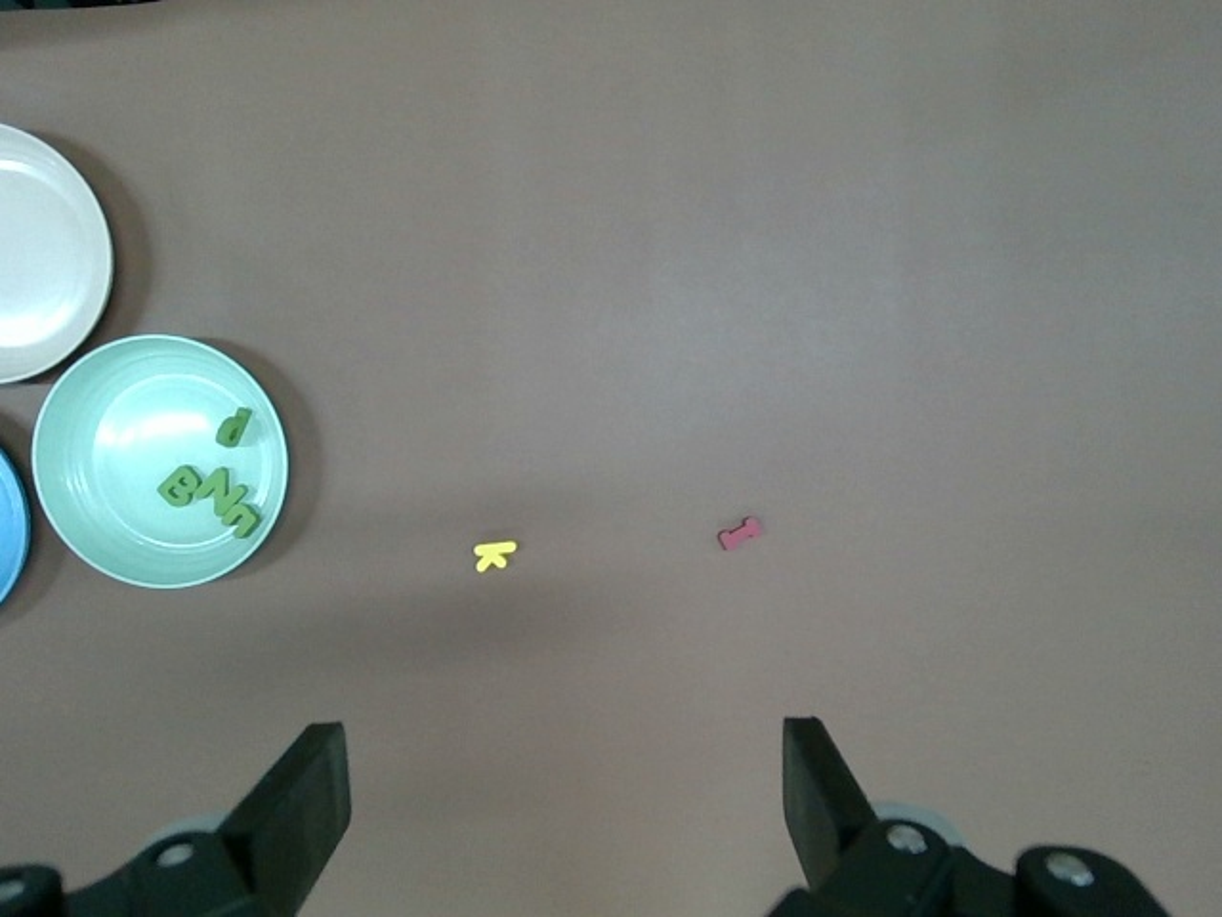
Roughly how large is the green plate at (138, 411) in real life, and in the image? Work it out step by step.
Actual span ≈ 19.6 cm
Edges: (33, 462), (287, 462)
Span in the image = 287 - 33 = 254 px
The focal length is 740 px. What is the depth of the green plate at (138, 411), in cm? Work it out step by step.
Distance from the camera = focal length · actual span / span in the image = 740 · 19.6 / 254 = 57.1 cm
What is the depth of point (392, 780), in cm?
61.9
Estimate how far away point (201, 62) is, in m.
0.573
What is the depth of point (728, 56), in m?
0.578
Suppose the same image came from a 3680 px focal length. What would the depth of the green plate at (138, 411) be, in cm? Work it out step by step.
Distance from the camera = focal length · actual span / span in the image = 3680 · 19.6 / 254 = 284.0 cm
